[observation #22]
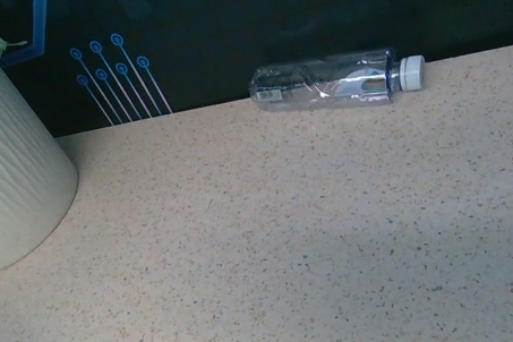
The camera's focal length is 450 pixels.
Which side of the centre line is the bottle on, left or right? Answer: right
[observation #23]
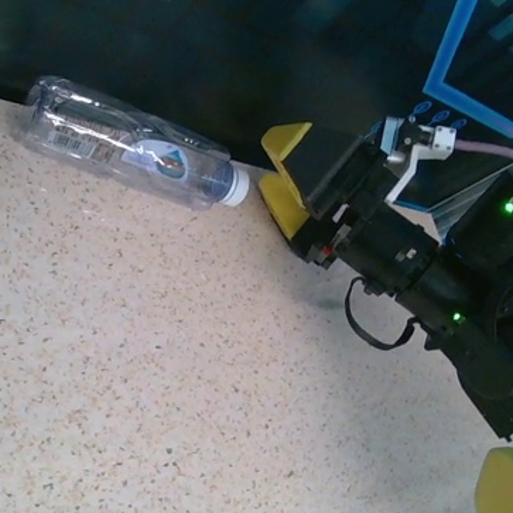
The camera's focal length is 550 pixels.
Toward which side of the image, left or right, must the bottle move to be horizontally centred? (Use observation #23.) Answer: right
